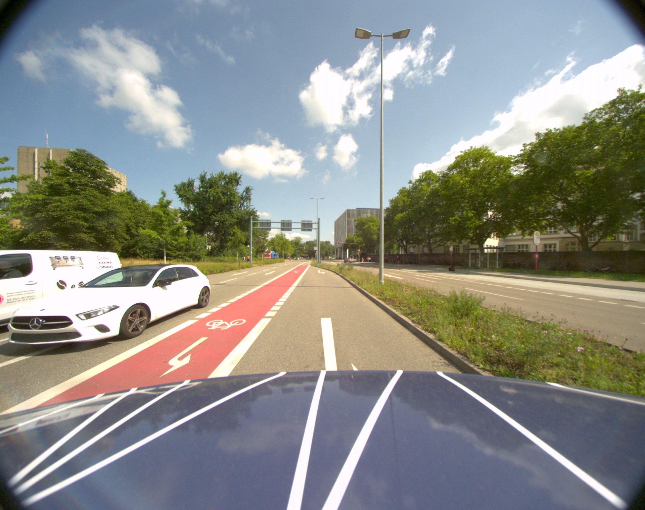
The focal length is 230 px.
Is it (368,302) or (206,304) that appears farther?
(368,302)

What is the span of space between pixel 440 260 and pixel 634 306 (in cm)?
3502

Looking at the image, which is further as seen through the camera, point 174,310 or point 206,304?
point 206,304

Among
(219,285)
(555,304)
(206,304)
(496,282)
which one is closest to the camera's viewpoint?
(206,304)

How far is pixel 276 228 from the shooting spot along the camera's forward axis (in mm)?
35943

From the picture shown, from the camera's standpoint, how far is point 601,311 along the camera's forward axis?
721 cm

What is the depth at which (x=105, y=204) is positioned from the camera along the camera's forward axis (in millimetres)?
20845

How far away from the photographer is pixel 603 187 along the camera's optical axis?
69.0ft

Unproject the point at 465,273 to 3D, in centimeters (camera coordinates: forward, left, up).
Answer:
(2338, -1462, -159)

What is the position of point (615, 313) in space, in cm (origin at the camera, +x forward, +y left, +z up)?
(702, -905, -173)

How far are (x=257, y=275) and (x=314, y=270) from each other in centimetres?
794

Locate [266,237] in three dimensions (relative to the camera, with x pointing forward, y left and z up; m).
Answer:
(62.79, 15.74, 5.62)

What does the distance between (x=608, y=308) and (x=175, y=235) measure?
2202 centimetres

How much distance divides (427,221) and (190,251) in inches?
1473

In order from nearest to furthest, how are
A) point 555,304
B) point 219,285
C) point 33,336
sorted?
point 33,336, point 555,304, point 219,285

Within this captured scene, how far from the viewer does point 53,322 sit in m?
3.69

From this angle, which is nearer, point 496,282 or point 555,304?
point 555,304

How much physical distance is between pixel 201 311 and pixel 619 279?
23247mm

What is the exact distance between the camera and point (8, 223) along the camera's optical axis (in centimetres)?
1494

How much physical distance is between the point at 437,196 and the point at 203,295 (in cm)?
3764

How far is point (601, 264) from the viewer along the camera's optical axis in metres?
23.8

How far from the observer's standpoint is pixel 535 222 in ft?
105

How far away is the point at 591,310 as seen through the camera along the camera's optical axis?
7288 millimetres
